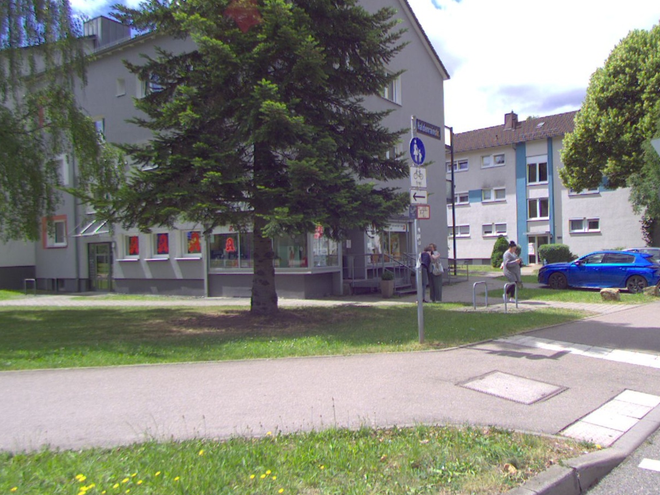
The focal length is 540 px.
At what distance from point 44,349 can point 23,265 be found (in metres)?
21.2

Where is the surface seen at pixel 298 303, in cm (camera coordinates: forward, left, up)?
(1567, 90, -154)

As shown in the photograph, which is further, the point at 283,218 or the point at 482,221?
the point at 482,221

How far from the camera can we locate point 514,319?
34.2 ft

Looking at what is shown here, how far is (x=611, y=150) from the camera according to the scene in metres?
30.0

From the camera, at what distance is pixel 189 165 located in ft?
34.4

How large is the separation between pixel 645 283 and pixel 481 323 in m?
11.4

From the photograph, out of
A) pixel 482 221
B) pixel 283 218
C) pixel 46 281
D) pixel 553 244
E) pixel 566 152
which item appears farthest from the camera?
pixel 482 221

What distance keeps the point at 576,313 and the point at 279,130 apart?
7.30m

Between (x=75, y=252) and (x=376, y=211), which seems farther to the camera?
(x=75, y=252)

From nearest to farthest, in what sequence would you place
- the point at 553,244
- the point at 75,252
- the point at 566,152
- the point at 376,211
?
the point at 376,211
the point at 75,252
the point at 566,152
the point at 553,244

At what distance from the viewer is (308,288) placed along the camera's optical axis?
17.5 metres

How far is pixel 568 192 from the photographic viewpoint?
123 ft

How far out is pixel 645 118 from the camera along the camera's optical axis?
89.0ft

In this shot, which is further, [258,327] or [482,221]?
[482,221]

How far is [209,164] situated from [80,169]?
765cm

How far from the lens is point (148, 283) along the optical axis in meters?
22.1

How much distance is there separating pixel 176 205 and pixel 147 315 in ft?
14.3

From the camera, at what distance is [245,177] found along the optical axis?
33.8 feet

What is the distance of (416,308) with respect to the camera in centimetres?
1332

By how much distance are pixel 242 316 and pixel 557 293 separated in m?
9.89

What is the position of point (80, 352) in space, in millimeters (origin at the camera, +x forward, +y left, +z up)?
(7887, 3477, -1410)

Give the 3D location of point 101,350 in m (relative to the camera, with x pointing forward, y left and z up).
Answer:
(8.05, 3.26, -1.42)
